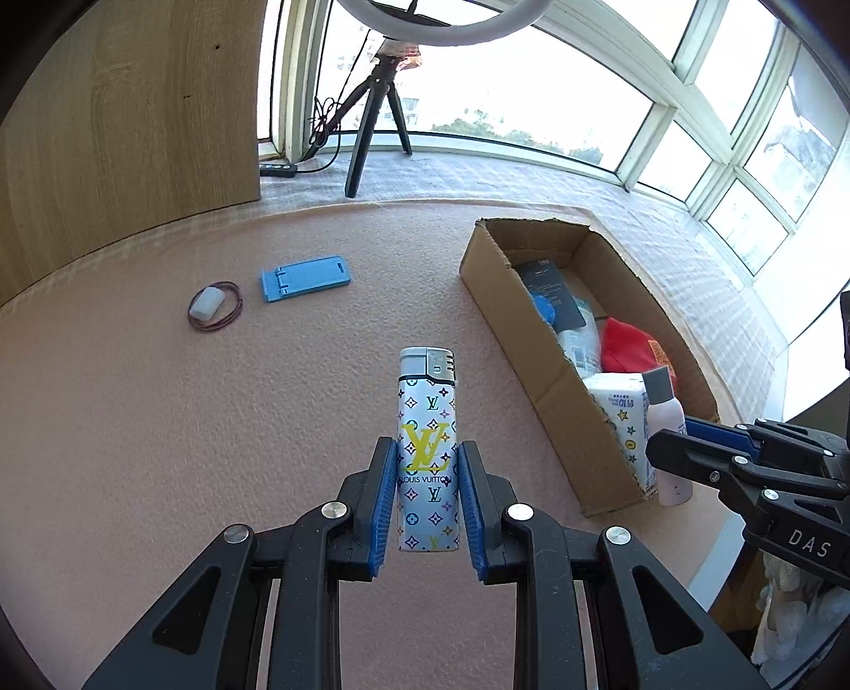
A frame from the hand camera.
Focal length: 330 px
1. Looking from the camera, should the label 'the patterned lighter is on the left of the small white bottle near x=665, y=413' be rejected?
No
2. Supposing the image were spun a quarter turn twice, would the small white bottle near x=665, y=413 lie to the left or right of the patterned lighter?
Left
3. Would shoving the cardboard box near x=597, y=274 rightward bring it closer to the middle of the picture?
No
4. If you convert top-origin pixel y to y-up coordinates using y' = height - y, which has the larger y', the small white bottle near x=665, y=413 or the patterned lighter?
The small white bottle
